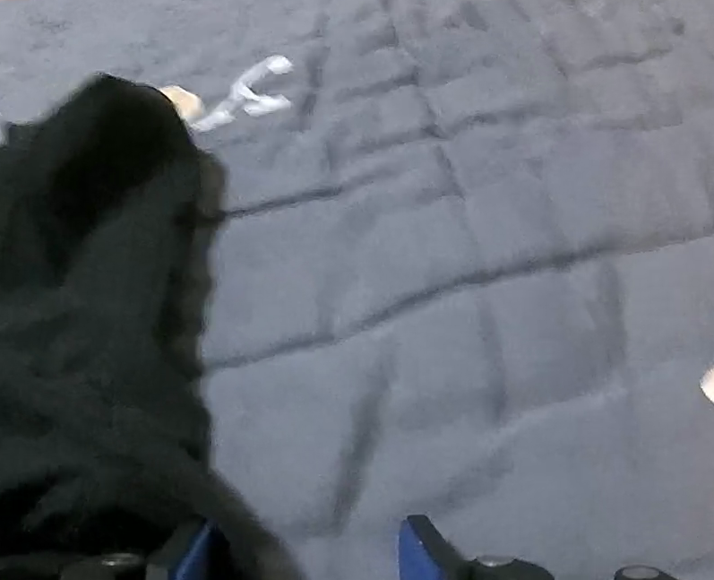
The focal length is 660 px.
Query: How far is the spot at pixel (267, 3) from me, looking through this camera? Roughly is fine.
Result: 20 in
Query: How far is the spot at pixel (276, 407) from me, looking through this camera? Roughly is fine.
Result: 8 in
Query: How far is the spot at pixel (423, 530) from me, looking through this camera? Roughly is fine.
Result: 5 in
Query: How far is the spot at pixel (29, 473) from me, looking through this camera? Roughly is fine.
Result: 6 in
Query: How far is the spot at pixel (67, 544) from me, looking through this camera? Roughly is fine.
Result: 6 in
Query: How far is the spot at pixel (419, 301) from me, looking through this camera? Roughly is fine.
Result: 9 in
